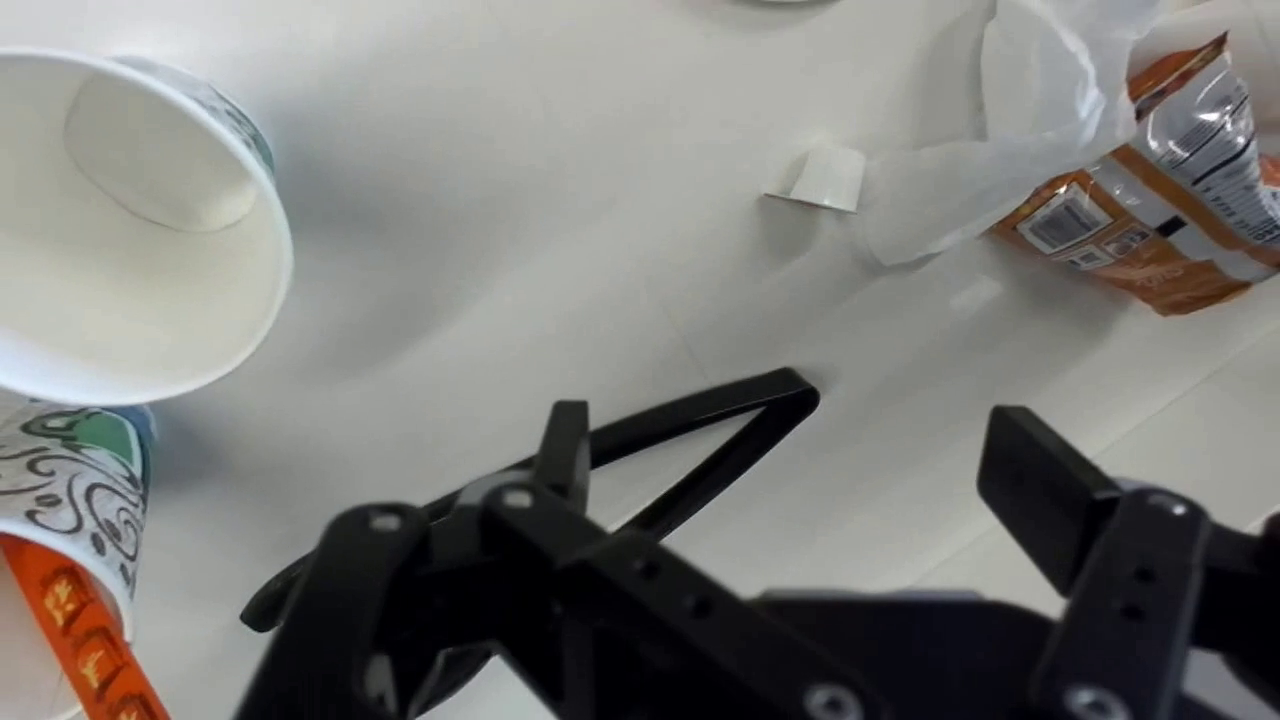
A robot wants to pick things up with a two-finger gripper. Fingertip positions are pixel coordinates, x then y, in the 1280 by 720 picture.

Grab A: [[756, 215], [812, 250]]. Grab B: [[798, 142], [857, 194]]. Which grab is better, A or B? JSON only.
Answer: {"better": "B", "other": "misses"}

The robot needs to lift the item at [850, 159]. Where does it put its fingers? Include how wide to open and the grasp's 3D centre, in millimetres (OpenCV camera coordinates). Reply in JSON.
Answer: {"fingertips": [[787, 129], [851, 224]], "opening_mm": 65, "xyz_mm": [85, -89, 356]}

